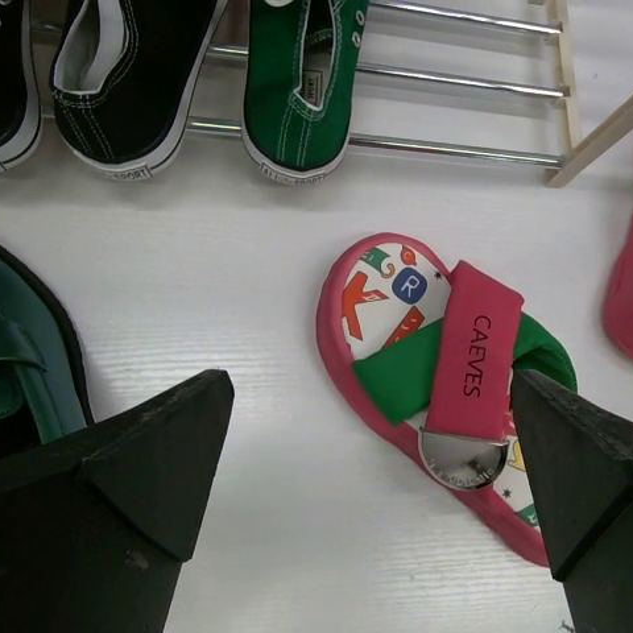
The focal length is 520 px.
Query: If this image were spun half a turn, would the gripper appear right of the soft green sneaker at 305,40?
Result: no
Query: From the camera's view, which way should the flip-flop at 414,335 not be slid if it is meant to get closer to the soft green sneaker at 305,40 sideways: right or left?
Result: right
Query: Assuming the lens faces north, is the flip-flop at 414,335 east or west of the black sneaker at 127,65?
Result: east
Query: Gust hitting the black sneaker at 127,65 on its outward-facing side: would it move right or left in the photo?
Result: right
